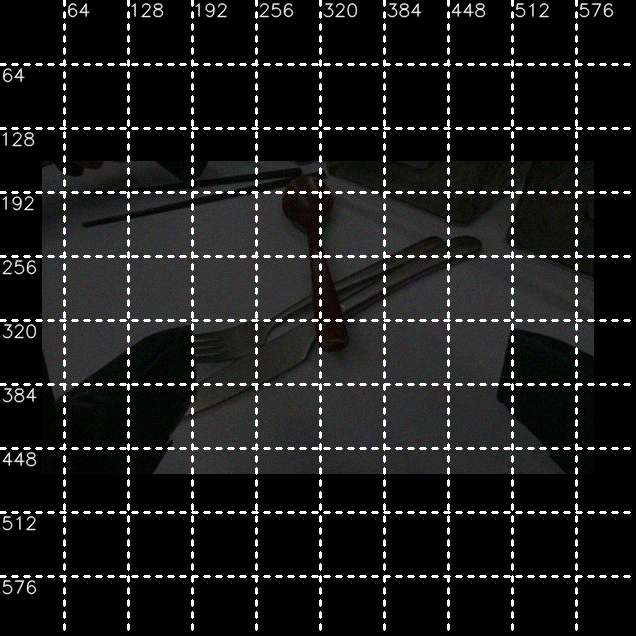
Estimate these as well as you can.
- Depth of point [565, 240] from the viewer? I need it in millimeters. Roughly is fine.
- It's roughly 179 mm from the lens.
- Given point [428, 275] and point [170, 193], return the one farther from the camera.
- Point [170, 193] is farther.
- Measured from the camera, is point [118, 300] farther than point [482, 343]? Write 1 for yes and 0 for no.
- 1
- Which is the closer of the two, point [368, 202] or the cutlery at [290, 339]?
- the cutlery at [290, 339]
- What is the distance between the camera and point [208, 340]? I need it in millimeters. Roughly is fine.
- Its depth is about 188 mm.
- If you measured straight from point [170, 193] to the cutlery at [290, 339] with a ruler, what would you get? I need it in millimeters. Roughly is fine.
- Straight line: 245 mm.
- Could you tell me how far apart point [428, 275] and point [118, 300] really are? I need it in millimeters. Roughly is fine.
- Roughly 217 mm.
